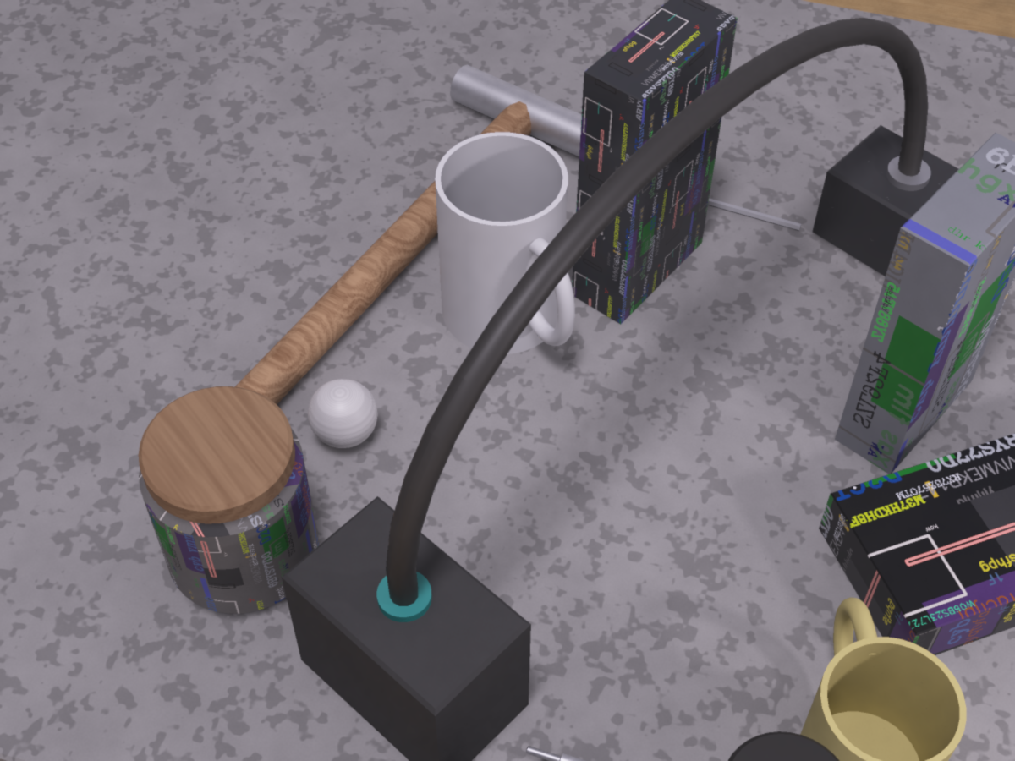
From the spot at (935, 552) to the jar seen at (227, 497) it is 36.5 cm.
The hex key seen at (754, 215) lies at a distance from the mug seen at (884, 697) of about 35.5 cm.
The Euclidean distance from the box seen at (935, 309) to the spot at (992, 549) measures 13.5 cm.
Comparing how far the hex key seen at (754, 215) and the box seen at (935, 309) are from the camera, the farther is the hex key.
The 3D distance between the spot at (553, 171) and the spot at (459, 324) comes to 11.1 cm.
